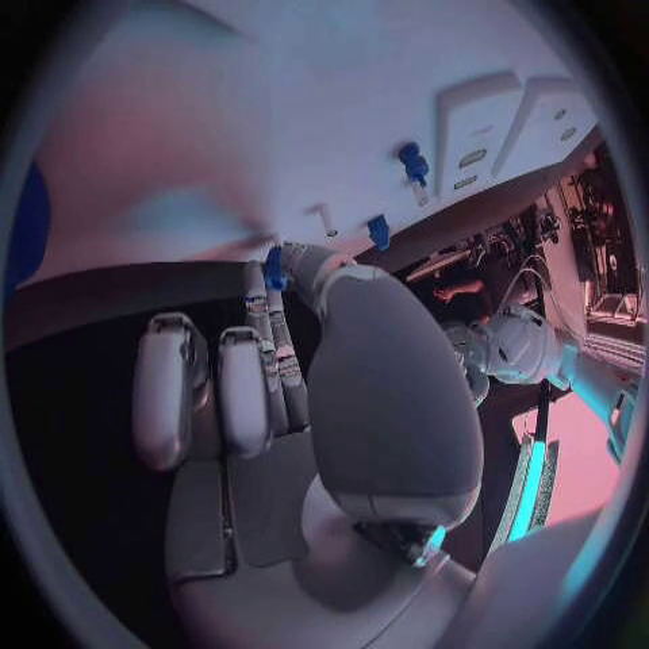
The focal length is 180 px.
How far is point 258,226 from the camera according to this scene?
0.12 metres

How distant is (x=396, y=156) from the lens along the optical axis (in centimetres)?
8.9

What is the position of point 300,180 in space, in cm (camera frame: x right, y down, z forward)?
(-1.0, -6.4, 9.0)

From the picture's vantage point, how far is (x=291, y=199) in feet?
0.34

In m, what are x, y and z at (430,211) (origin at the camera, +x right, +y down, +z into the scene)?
(0.138, -0.112, 0.185)

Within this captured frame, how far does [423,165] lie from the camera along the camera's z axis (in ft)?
0.28

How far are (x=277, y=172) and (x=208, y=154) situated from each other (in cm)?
3.5

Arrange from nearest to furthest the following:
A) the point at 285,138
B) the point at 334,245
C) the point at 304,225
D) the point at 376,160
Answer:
the point at 285,138 → the point at 376,160 → the point at 304,225 → the point at 334,245

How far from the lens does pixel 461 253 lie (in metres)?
1.08

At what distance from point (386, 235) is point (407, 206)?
0.04 meters

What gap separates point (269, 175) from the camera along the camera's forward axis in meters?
0.08

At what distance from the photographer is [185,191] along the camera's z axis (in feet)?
0.20

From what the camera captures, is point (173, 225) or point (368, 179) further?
point (368, 179)

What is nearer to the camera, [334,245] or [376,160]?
[376,160]

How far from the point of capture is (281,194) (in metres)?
0.10

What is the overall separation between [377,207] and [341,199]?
1.86 inches

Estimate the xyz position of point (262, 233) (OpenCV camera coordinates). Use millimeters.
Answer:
(-42, -54, 125)

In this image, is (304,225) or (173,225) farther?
(304,225)

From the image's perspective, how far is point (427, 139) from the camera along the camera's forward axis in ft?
0.25

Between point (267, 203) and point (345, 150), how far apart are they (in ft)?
0.17

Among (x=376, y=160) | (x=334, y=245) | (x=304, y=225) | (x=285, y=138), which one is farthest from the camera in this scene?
(x=334, y=245)

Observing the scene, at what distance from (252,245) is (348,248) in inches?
5.09

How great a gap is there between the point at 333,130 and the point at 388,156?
45 mm
